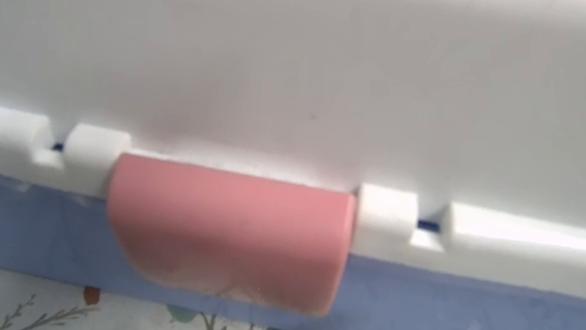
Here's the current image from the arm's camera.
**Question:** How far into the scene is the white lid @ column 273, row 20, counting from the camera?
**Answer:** Maybe 6.8 centimeters.

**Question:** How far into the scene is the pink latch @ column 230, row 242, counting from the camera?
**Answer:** Maybe 7.9 centimeters.

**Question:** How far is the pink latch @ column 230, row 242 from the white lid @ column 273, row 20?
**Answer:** About 3.8 centimeters.

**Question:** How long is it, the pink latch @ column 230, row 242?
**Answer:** It measures roughly 4.6 centimeters.

